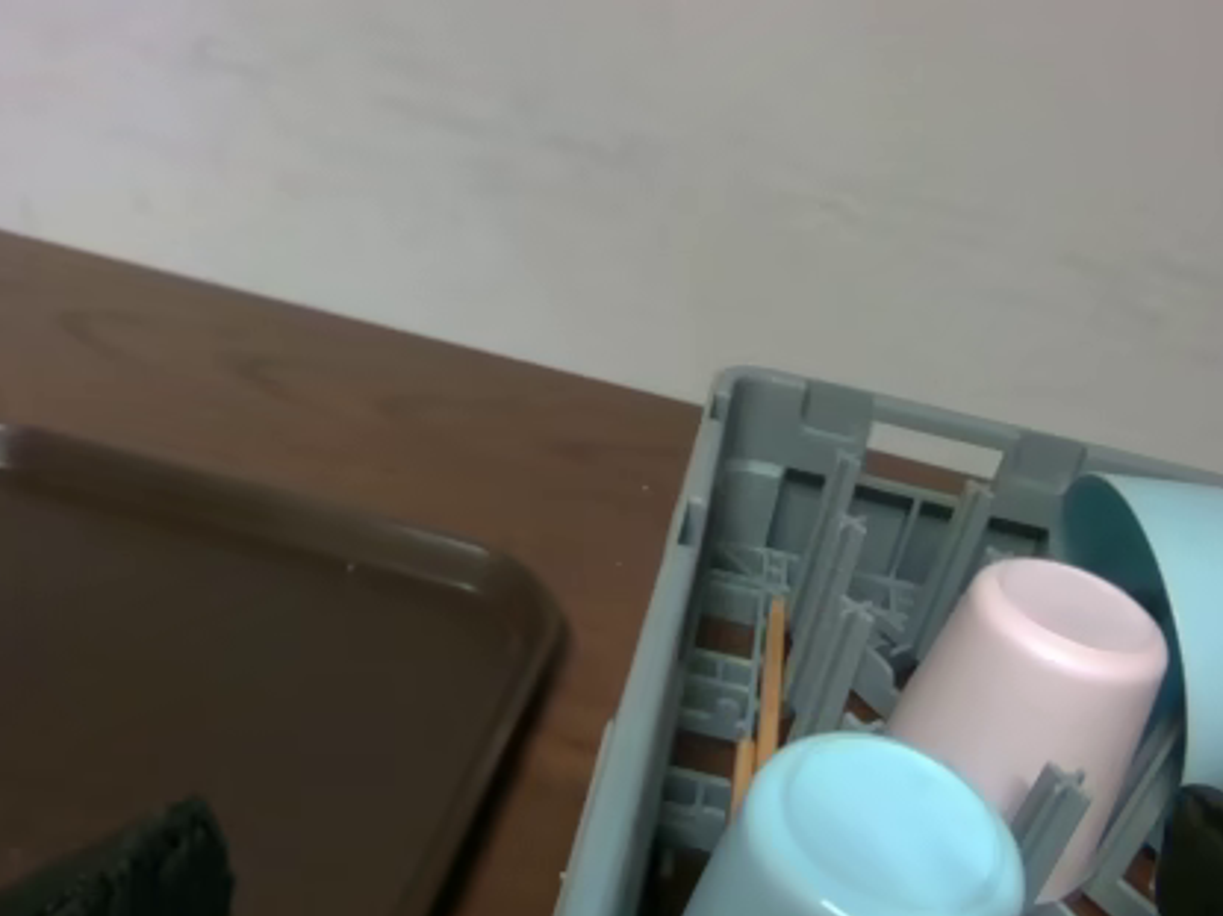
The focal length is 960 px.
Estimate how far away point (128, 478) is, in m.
0.423
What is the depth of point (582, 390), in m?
0.606
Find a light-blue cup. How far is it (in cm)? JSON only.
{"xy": [850, 914], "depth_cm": 17.0}
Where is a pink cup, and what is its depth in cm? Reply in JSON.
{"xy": [1027, 696], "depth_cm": 25.8}
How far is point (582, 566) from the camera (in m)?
0.441
